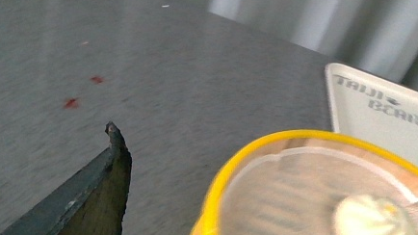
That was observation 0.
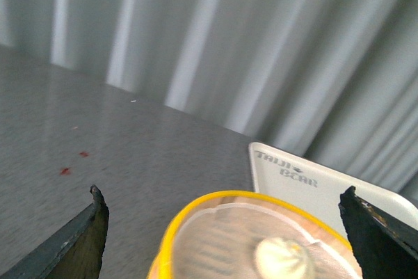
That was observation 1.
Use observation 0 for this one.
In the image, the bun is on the right.
